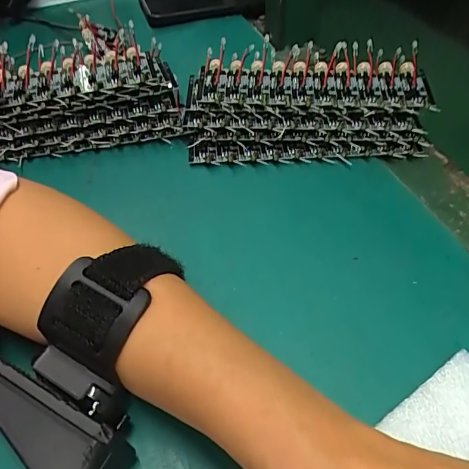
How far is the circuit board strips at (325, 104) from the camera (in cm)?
30.7
